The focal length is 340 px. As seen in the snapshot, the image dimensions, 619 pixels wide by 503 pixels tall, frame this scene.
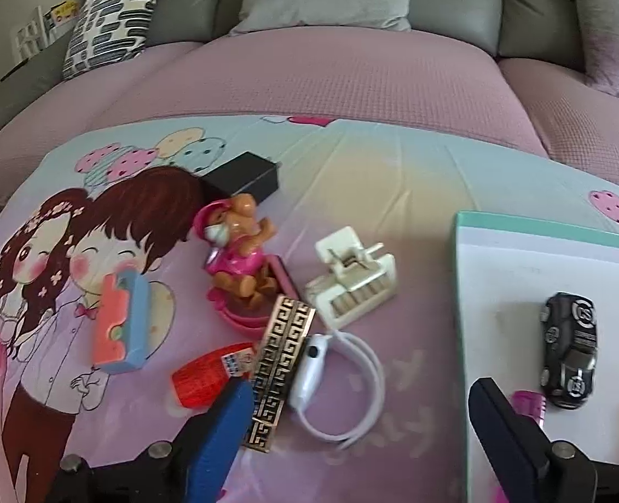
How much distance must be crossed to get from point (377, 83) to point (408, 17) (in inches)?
16.70

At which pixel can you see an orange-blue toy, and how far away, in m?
[122,323], 0.192 m

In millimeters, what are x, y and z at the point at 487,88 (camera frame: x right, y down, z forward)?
(260, -263, 424)

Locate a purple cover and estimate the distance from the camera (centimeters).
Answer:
[317,71], 45.4 centimeters

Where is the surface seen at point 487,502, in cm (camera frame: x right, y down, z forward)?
(8.6, 12.5, 11.6)

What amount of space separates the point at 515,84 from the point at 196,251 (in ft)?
2.255

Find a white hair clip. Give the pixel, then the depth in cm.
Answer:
(352, 276), 16.8 cm

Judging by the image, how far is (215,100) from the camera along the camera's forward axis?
1.431ft

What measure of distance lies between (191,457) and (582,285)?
0.257 meters

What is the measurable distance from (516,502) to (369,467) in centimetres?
10.1

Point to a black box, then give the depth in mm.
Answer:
(246, 175), 251 mm

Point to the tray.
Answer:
[467, 333]

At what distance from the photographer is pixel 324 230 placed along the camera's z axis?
0.240 meters

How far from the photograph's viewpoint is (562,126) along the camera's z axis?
38.1 centimetres

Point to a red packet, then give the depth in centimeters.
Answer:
[207,377], 16.5 centimeters

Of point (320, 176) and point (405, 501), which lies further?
point (320, 176)

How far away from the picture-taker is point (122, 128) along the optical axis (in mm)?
412

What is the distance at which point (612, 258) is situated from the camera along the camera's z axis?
7.48 inches

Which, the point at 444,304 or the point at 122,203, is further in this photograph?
the point at 122,203

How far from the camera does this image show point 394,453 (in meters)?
0.145

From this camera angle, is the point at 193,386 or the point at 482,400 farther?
the point at 193,386

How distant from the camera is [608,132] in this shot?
0.346 metres

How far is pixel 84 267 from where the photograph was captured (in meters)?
0.245
